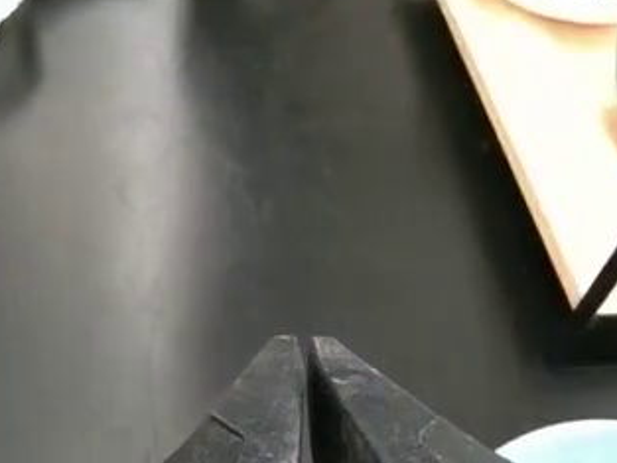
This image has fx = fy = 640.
How far is pixel column 592, row 160 from me, looking through this camera?
Options: 13.9in | 7.7in
Answer:
13.9in
Give me the range from the camera to pixel column 186, row 50.
Options: 38.3in | 144.5in | 74.4in | 19.7in
Answer:
19.7in
Judging by depth only, is pixel column 533, row 454 nearer to the viewer than pixel column 180, row 227?
Options: No | Yes
Answer:
Yes
What distance is pixel column 310, row 284 from the camera at?
Options: 19.8in | 13.8in | 6.7in | 9.7in
Answer:
13.8in
what is distance between pixel column 533, row 454 and pixel column 610, row 412
Options: 4.1in | 2.1in
Answer:
4.1in
Depth of pixel column 610, row 412 from the viewer?
Options: 12.2in | 31.9in | 19.7in | 51.6in
Answer:
12.2in
